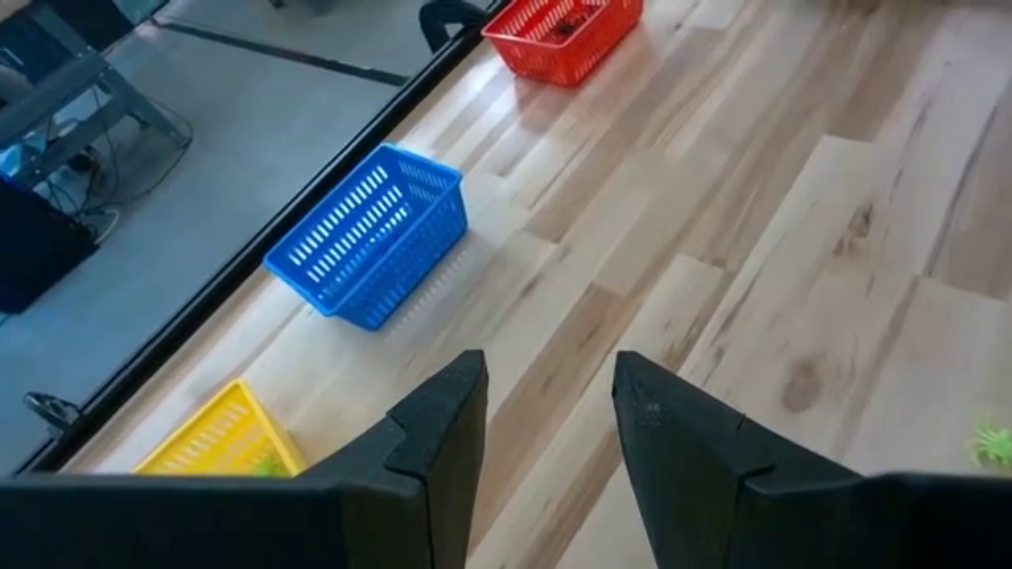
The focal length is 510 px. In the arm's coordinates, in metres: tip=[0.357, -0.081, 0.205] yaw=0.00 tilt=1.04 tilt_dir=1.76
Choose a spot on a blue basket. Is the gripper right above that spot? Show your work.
Blue basket: pixel (359, 252)
Spot straight below the gripper: (648, 561)
Gap right in the image ≈ -0.221 m
Gap up in the image ≈ 0.268 m
Image right, in the arm's axes = (cos(yaw), sin(yaw)) = (cos(0.00), sin(0.00)) = (1.000, 0.000)
Image up, in the arm's axes = (-sin(yaw), cos(yaw)) = (0.000, 1.000)
Move = gap right × image right + gap up × image up = -0.221 × (1.000, 0.000) + 0.268 × (0.000, 1.000) = (-0.221, 0.268) m
Target = tip + move = (0.357, -0.081) + (-0.221, 0.268) = (0.136, 0.187) m
Distance to move = √((-0.221)² + 0.268²) = 0.347 m
Lined up (within 0.02 m)? 0.347 ≥ 0.02, so no
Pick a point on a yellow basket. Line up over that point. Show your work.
Yellow basket: pixel (230, 440)
Spot straight below the gripper: (648, 561)
Gap right in the image ≈ -0.282 m
Gap up in the image ≈ 0.087 m
Image right, in the arm's axes = (cos(yaw), sin(yaw)) = (cos(0.00), sin(0.00)) = (1.000, 0.000)
Image up, in the arm's axes = (-sin(yaw), cos(yaw)) = (0.000, 1.000)
Move = gap right × image right + gap up × image up = -0.282 × (1.000, 0.000) + 0.087 × (0.000, 1.000) = (-0.282, 0.087) m
Target = tip + move = (0.357, -0.081) + (-0.282, 0.087) = (0.075, 0.006) m
Distance to move = √((-0.282)² + 0.087²) = 0.295 m
Lined up before moving (within 0.02 m)? 0.295 ≥ 0.02, so no
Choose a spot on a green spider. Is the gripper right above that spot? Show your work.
Green spider: pixel (985, 452)
Spot straight below the gripper: (648, 561)
Gap right in the image ≈ 0.170 m
Gap up in the image ≈ 0.038 m
Image right, in the arm's axes = (cos(yaw), sin(yaw)) = (cos(0.00), sin(0.00)) = (1.000, 0.000)
Image up, in the arm's axes = (-sin(yaw), cos(yaw)) = (0.000, 1.000)
Move = gap right × image right + gap up × image up = 0.170 × (1.000, 0.000) + 0.038 × (0.000, 1.000) = (0.170, 0.038) m
Target = tip + move = (0.357, -0.081) + (0.170, 0.038) = (0.527, -0.043) m
Distance to move = √(0.170² + 0.038²) = 0.174 m
Lined up (within 0.02 m)? 0.174 ≥ 0.02, so no
